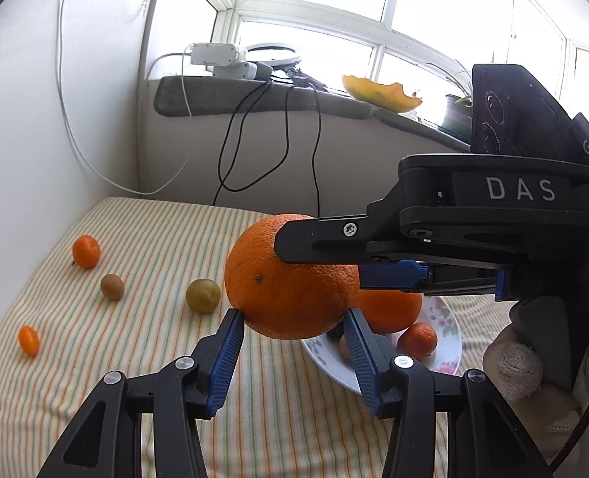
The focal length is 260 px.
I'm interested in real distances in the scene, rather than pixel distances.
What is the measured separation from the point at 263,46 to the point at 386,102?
24.26 inches

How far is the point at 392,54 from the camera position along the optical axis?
0.940m

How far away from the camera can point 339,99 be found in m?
0.422

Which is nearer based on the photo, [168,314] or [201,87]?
[168,314]

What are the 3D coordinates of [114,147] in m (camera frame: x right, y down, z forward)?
(-0.323, -0.168, 0.355)

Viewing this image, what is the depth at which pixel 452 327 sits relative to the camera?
8.53 inches

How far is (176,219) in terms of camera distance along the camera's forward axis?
32.9 centimetres

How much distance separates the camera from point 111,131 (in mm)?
330

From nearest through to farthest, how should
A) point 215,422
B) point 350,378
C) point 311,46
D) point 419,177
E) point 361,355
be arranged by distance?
1. point 419,177
2. point 361,355
3. point 215,422
4. point 350,378
5. point 311,46

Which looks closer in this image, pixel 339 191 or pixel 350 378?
pixel 350 378

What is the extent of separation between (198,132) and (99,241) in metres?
0.273

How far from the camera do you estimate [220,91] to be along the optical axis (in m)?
0.398

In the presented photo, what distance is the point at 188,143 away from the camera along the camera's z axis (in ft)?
1.431

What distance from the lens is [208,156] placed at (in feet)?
1.473

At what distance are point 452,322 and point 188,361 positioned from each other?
0.255 meters

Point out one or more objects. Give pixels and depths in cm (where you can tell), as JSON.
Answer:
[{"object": "striped cloth", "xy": [141, 263], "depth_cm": 25.1}, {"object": "window", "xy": [382, 27]}]

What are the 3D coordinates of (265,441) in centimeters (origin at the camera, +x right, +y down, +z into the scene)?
(-2.0, 14.1, 13.5)

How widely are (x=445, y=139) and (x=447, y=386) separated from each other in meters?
0.567
